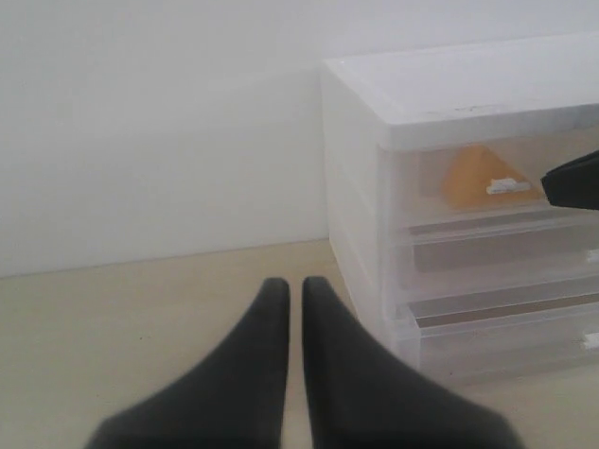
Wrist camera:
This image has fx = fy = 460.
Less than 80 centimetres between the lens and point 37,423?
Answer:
yes
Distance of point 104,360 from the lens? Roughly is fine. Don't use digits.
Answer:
forty-seven centimetres
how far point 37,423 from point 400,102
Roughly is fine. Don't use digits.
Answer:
forty centimetres
